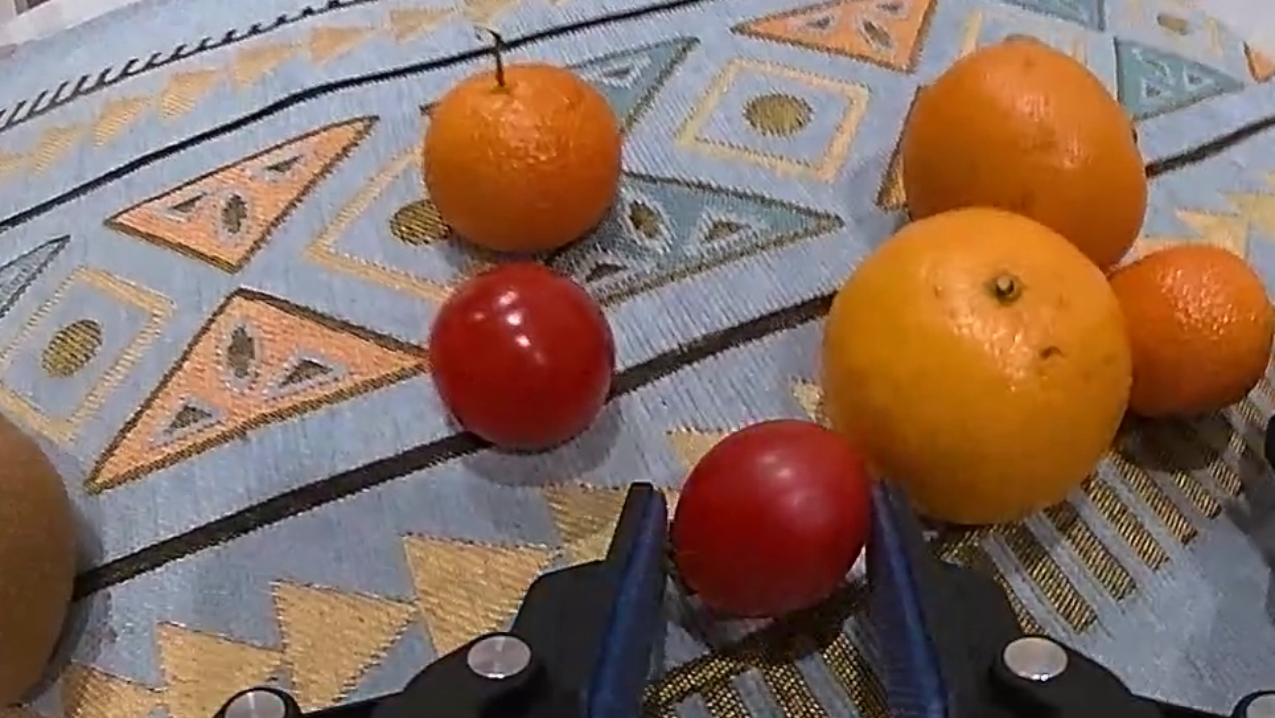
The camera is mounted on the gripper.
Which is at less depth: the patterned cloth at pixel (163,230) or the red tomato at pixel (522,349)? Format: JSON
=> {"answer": "red tomato"}
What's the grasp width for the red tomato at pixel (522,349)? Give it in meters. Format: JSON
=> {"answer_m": 0.033}
